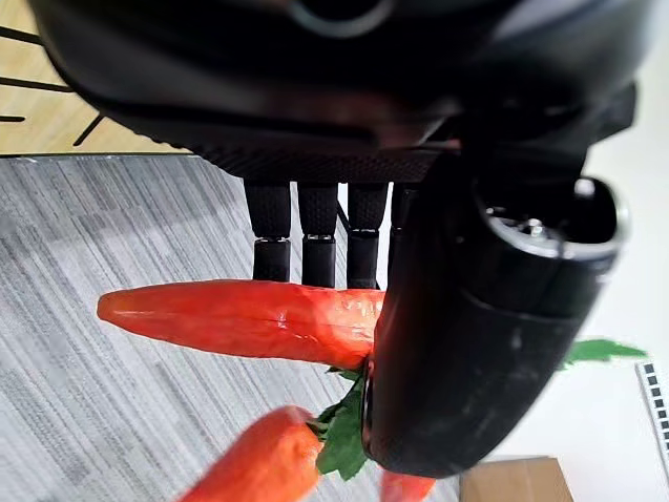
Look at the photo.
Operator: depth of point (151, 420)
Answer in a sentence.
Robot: I'd estimate 73 cm.
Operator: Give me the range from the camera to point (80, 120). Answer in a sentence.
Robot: It's roughly 65 cm from the lens.
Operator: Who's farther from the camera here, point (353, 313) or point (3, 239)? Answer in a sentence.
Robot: It's point (3, 239).
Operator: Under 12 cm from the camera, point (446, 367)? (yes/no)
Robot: yes
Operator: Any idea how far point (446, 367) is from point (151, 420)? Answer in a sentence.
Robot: The distance is about 88 cm.
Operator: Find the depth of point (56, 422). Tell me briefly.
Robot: Maybe 61 cm.
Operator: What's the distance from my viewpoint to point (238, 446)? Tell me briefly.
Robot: Looks like 15 cm.
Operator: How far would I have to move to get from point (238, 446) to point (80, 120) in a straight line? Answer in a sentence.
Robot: That's roughly 75 cm.
